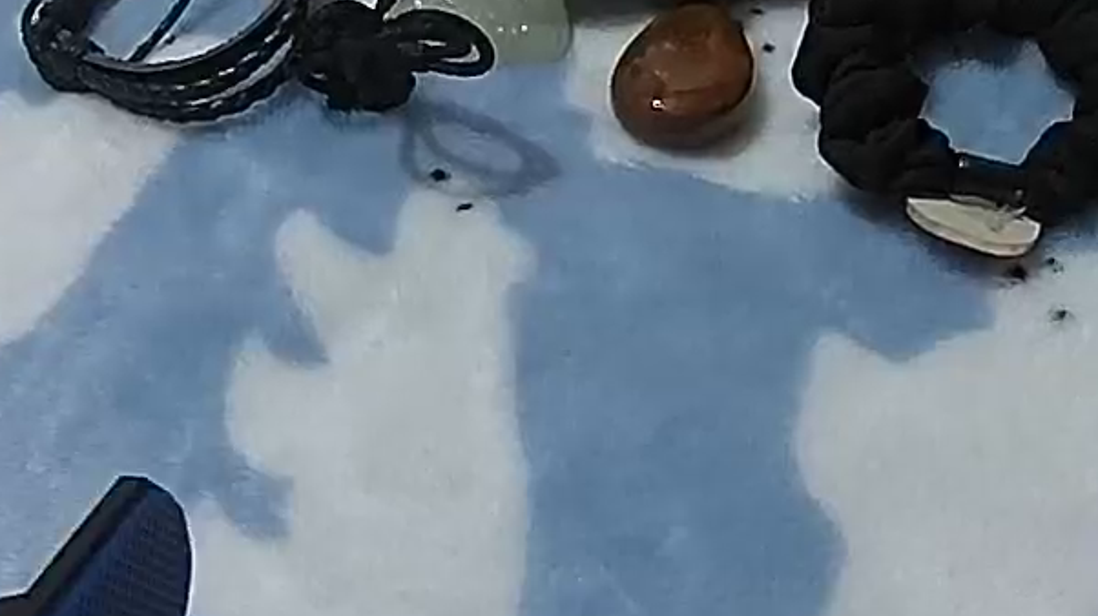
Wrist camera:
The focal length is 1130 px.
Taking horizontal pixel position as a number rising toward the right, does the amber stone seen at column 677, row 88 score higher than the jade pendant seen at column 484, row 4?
Yes

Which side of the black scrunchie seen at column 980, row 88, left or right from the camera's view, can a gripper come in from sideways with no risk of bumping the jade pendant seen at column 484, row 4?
Right

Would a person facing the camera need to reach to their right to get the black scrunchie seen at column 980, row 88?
No

